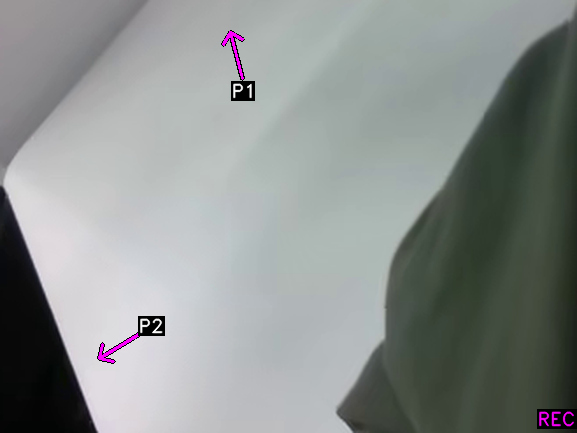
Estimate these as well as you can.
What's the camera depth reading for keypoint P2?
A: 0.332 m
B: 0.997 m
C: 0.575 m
C
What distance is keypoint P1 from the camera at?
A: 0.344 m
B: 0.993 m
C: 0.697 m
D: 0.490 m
C
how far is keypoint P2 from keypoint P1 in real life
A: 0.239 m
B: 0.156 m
A
